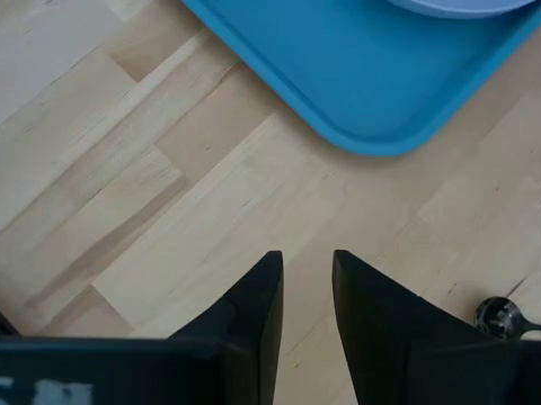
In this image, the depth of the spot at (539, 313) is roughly 11.2in.
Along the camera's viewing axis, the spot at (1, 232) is 10.3in out.
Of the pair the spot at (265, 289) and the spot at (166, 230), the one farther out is the spot at (166, 230).
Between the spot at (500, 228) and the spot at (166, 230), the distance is 10.5in.
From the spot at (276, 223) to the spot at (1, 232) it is 7.9in.
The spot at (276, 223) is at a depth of 11.0in.
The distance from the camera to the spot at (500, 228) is 11.6in.
